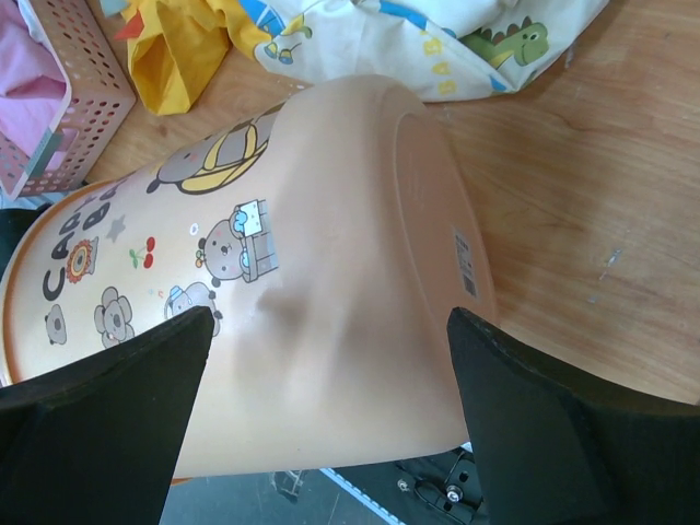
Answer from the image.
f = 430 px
Which is at a greater distance from the camera, the point at (116, 328) or the point at (268, 100)?
The point at (268, 100) is farther.
In this image, is the point at (473, 322) over 0.08 m away from the camera? Return a boolean.
True
Work out how far the point at (326, 199) is from the camera's viewpoint. Round it.
Roughly 0.16 m from the viewpoint.
Estimate the depth separation of the point at (482, 461) relative to the point at (621, 465). Round it.
My estimate is 0.06 m.
How far away does the point at (572, 497) sit from the point where this was shot? Round it.
0.07 m from the camera.
How far would I have to move to get from the point at (116, 328) to the point at (473, 322) in a straight line? Round it.
My estimate is 0.16 m.
What distance is there between the point at (621, 465) and the point at (482, 461)? Round it.
Close to 0.06 m.
